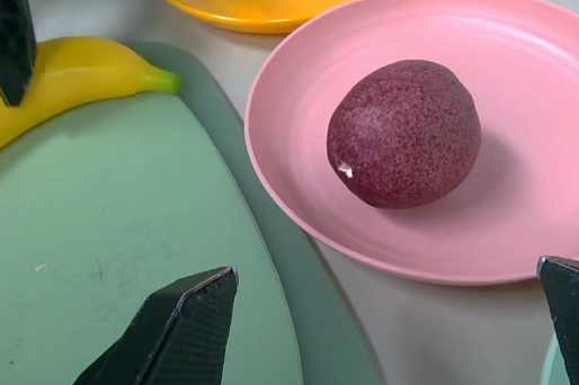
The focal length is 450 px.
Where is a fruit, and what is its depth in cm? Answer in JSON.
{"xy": [404, 130], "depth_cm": 16.6}
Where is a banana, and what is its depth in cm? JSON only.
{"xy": [77, 70], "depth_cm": 24.2}
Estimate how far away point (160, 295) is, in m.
0.08
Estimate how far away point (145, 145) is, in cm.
23.5
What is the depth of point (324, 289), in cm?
18.5
